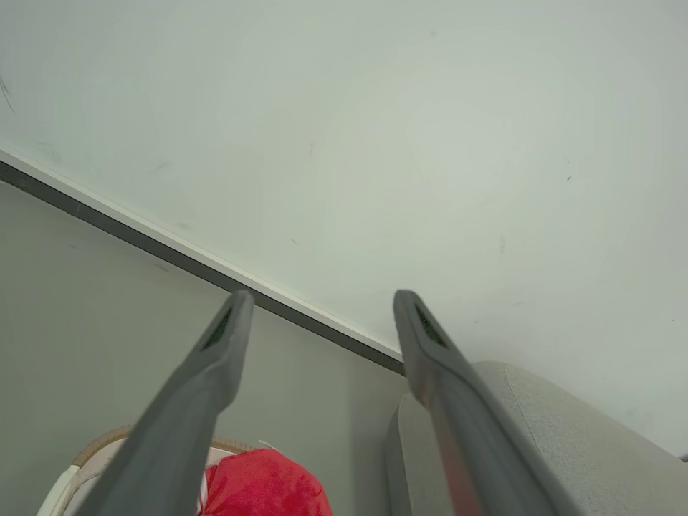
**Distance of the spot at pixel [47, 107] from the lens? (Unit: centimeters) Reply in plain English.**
Relative to the camera, the spot at pixel [47, 107] sits at a depth of 53 centimeters.

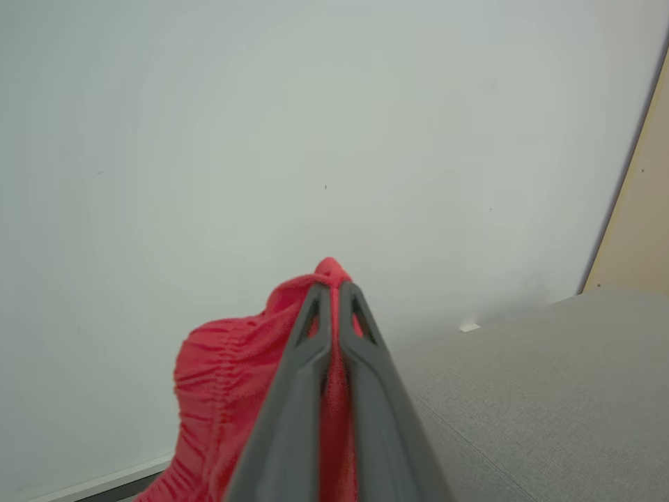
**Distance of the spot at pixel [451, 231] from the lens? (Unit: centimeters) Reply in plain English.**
Relative to the camera, the spot at pixel [451, 231] sits at a depth of 92 centimeters.

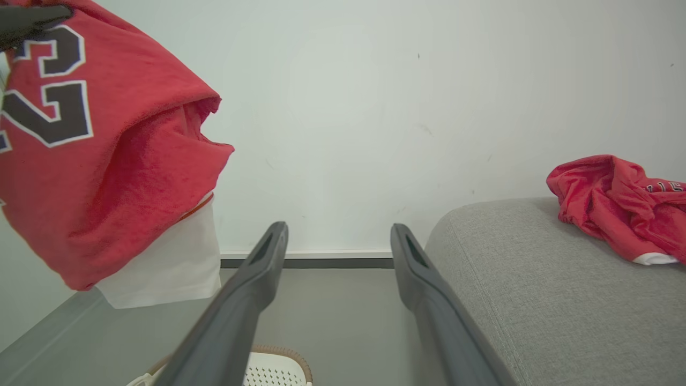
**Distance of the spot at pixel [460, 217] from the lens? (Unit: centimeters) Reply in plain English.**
Relative to the camera, the spot at pixel [460, 217] sits at a depth of 45 centimeters.

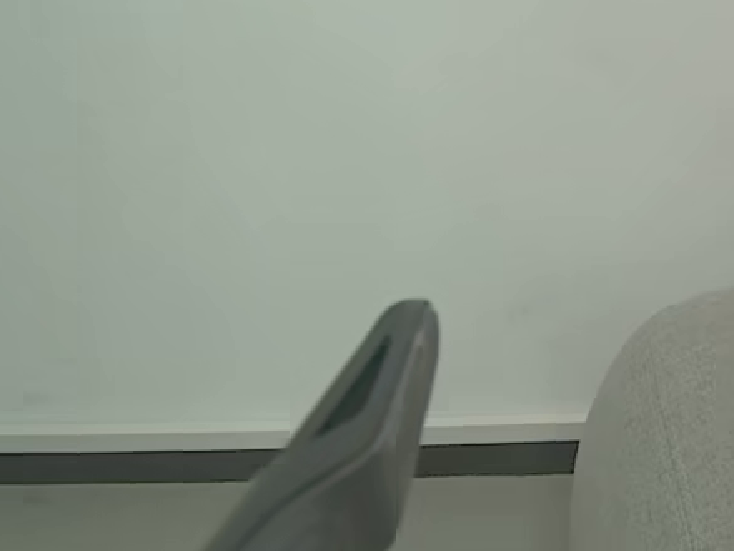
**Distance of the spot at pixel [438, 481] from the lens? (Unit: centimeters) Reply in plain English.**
Relative to the camera, the spot at pixel [438, 481] sits at a depth of 84 centimeters.

